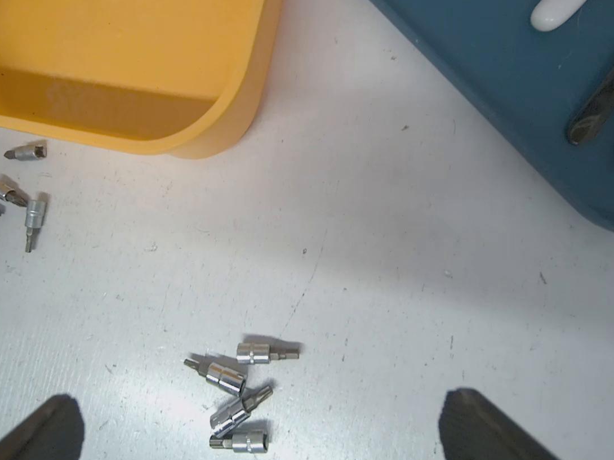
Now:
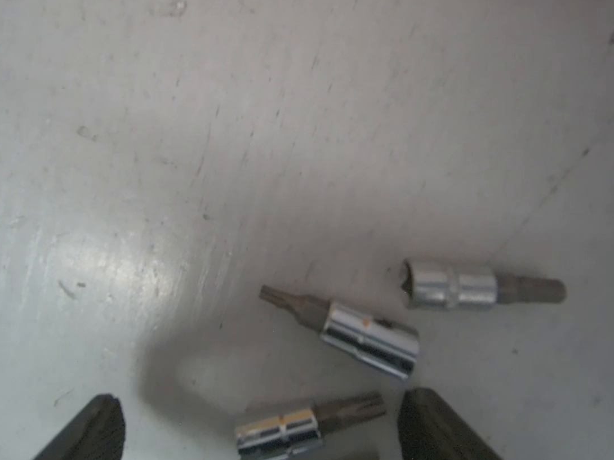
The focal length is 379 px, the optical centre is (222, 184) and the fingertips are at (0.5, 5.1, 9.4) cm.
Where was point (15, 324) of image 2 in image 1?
[85, 387]
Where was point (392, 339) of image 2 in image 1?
[231, 378]
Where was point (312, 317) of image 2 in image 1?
[202, 372]
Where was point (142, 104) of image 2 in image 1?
[140, 285]
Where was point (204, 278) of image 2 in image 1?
[164, 358]
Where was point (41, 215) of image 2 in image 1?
[100, 334]
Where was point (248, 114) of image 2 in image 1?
[180, 286]
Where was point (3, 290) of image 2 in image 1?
[81, 370]
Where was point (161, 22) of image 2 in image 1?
[148, 253]
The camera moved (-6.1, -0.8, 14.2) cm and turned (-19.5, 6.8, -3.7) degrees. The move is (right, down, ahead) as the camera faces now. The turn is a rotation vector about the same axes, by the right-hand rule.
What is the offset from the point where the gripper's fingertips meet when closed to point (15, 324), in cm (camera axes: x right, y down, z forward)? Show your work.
In image 1: (85, 387)
Lens distortion: small, but non-square pixels can throw off triangulation
Depth by eye ≈ 10.4 cm
Right of the camera ≈ -5.7 cm
Down from the camera ≈ 3.6 cm
Offset = (right, down, depth) - fingertips = (-5.7, 3.6, 10.4) - (0.5, 5.1, 9.4) = (-6.2, -1.5, 1.0) cm
Would closing now pinch that exact spot? no
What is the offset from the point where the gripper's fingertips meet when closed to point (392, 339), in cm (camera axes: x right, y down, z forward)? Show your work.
In image 1: (231, 378)
Lens distortion: small
Corrected for the turn = (231, 378) rotated by (19.5, -6.8, 3.7) degrees = (179, 234)
Parallax in x = 179 - 392 = -213 px
Pixels from centre = 179 - 222 = -43 px
Depth = (focal length × move right - pixels from centre × move ahead) / parallax = (379 × (-6.1) - (-43) × 14.2) / (-213) = (-2311.9 - (-610.6)) / (-213) = -1701.3 / (-213) = 8.0 cm
Right of the camera ≈ 3.6 cm
Down from the camera ≈ 3.0 cm
Offset = (right, down, depth) - fingertips = (3.6, 3.0, 8.0) - (0.5, 5.1, 9.4) = (3.1, -2.1, -1.4) cm
Would closing now pinch that exact spot? no
